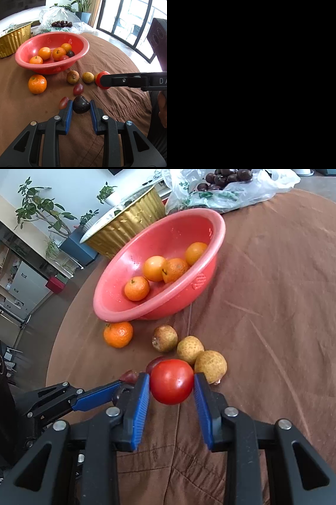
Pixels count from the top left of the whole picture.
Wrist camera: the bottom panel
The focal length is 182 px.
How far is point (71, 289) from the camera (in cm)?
231.7
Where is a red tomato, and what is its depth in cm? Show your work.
Position in the image: (171, 381)
Opposite edges: (171, 359), (171, 405)
Size in pixels = 405 − 359 = 46 px
Actual size ≈ 3.1 cm
Distance = focal length × actual size / size in pixels = 182 × 3.1 / 46 = 12.3 cm
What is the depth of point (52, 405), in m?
0.140
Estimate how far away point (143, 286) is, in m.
0.246
